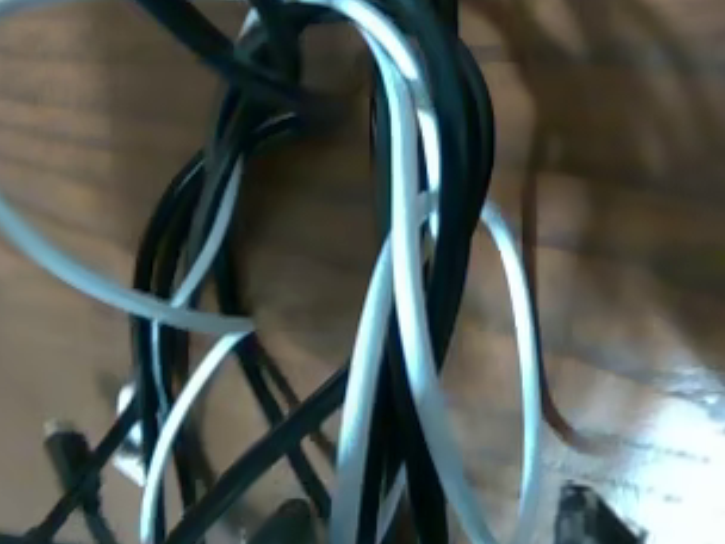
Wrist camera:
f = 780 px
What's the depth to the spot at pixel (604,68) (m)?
0.118 meters
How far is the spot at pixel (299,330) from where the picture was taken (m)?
0.172 meters
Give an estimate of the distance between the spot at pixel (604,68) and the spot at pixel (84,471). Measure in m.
0.191 meters
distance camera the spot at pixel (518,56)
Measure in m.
0.128 meters
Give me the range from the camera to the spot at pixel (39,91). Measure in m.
0.231 meters
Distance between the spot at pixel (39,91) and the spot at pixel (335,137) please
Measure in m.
0.117 meters
